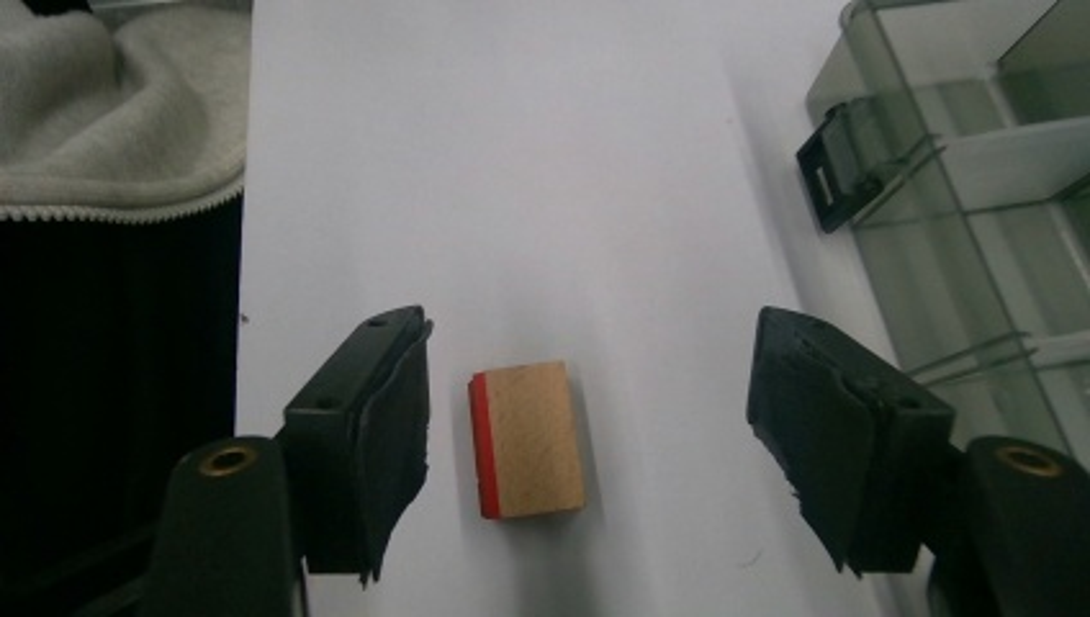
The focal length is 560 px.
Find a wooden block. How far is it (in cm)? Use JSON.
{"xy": [520, 394], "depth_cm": 13.7}
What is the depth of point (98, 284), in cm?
18.1
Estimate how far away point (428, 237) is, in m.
0.17
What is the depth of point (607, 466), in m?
0.15
